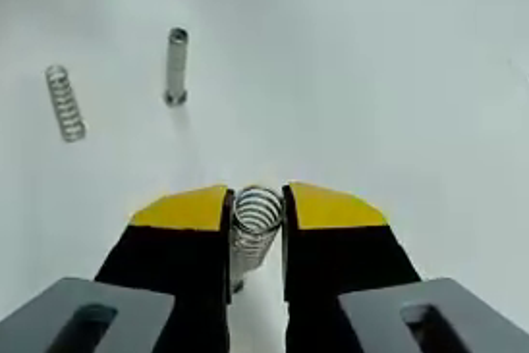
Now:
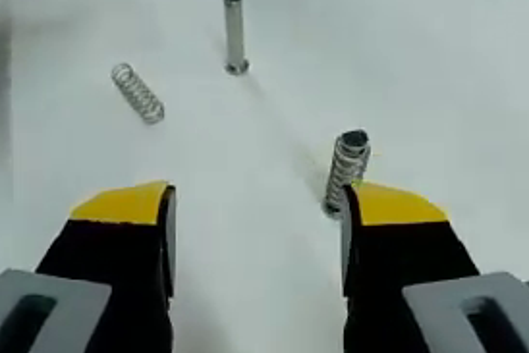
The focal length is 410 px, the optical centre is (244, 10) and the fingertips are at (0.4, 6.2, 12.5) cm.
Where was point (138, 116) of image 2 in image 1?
[59, 129]
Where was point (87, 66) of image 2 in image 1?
[29, 55]
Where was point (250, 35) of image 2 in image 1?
[193, 67]
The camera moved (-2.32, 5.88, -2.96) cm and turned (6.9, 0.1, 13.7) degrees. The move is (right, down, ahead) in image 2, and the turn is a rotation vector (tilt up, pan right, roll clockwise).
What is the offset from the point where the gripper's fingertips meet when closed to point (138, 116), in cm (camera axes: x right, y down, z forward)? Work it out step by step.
In image 1: (59, 129)
Lens distortion: too large to triangulate
Depth ≈ 24.9 cm
Right of the camera ≈ -6.8 cm
Down from the camera ≈ 6.8 cm
Offset = (right, down, depth) − fingertips = (-6.8, 6.8, 24.9) − (0.4, 6.2, 12.5) = (-7.2, 0.6, 12.4) cm
Is that point where the fingertips would close? no
